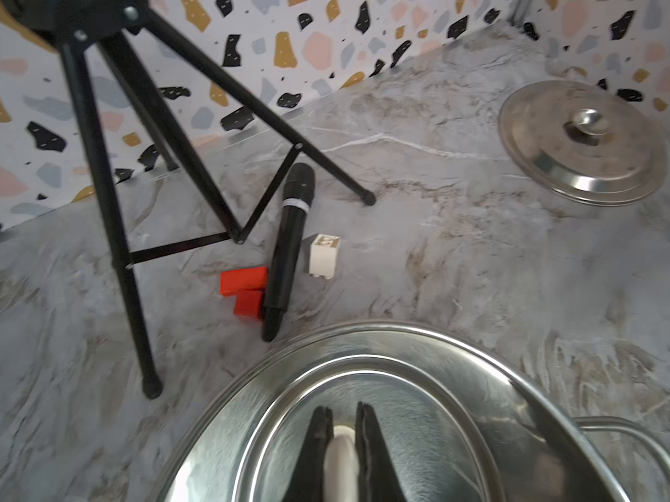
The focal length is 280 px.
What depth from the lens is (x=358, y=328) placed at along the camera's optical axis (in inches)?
7.12

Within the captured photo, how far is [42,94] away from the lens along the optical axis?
0.35 m

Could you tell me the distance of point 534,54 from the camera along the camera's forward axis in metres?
0.56

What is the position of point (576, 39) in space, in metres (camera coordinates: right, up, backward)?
(0.497, 0.406, -0.572)

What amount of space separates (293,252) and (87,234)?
30.3cm

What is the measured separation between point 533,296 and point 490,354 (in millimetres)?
274

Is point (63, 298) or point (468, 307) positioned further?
point (63, 298)

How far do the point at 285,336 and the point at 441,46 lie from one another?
2.051 feet

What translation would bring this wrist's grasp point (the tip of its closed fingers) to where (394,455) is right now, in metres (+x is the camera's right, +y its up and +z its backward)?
(0.036, -0.074, -0.088)

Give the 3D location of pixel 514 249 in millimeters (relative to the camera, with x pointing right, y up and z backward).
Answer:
(252, 1, -383)

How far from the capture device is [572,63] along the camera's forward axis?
1.955 feet

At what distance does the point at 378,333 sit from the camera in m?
0.18

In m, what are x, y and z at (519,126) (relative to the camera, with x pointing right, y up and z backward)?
(0.313, 0.197, -0.471)

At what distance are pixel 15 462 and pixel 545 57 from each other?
978 millimetres

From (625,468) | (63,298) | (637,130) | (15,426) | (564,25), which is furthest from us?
(564,25)

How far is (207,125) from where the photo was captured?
490 mm

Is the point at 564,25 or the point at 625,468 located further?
the point at 564,25

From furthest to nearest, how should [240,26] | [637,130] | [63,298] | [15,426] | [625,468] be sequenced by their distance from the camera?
[637,130], [240,26], [63,298], [15,426], [625,468]

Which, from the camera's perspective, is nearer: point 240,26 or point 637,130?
point 240,26

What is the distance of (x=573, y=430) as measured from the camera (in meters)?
0.15

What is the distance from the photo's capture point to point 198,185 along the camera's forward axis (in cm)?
30.0

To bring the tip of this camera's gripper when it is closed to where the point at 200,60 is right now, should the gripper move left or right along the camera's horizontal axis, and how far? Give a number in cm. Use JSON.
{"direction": "left", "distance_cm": 10.2}

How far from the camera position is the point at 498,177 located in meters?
0.44

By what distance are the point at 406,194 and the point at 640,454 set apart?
384 mm

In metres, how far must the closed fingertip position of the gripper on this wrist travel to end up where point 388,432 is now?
0.11

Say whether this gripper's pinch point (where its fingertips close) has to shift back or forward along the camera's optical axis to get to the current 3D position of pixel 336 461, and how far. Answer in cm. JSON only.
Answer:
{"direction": "back", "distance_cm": 2.5}

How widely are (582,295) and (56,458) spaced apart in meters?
0.63
